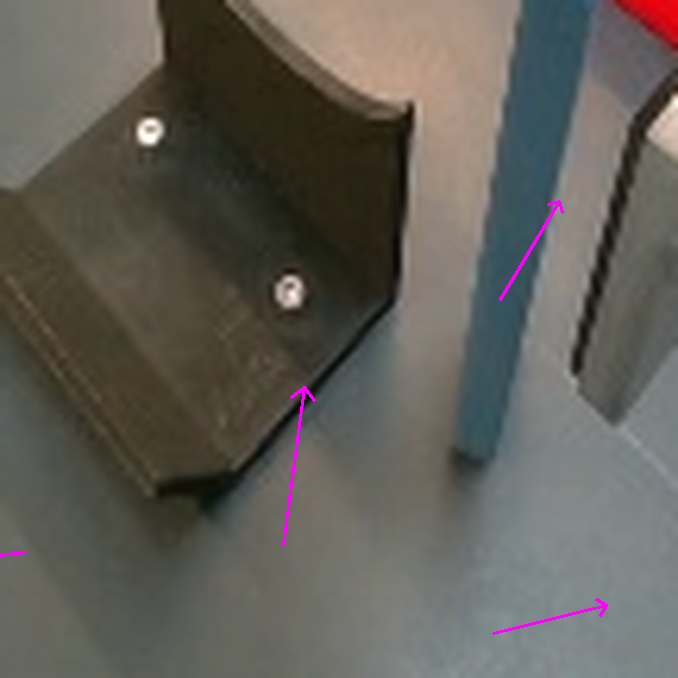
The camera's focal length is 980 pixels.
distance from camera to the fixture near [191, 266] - 342 millimetres
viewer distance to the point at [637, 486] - 318 millimetres
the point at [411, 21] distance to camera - 402 millimetres
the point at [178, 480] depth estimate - 284 millimetres
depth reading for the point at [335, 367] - 332 millimetres
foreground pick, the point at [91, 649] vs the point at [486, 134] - The point at [91, 649]
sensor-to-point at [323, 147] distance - 321 millimetres
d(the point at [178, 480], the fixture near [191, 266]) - 76 millimetres
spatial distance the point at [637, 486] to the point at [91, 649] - 175 millimetres
